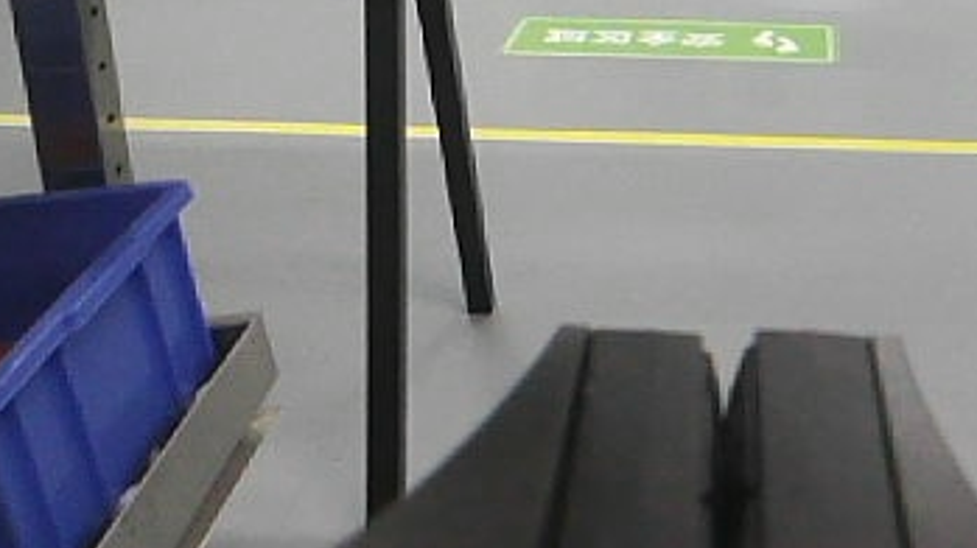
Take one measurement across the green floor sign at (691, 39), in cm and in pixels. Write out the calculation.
Actual size ≈ 73.0 cm
Edge pixels: (514, 34), (835, 44)
Apparent size = √((835 - 514)² + (44 - 34)²) = 321 px
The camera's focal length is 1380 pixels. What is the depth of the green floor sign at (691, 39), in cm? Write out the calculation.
Distance from the camera = focal length · actual size / apparent size = 1380 · 73.0 / 321 = 313.8 cm
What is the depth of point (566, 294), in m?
2.006
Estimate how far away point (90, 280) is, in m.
1.016
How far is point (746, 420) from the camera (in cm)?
10.3
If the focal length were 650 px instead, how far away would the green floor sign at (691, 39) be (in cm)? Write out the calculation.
Distance from the camera = focal length · actual size / apparent size = 650 · 73.0 / 321 = 147.8 cm
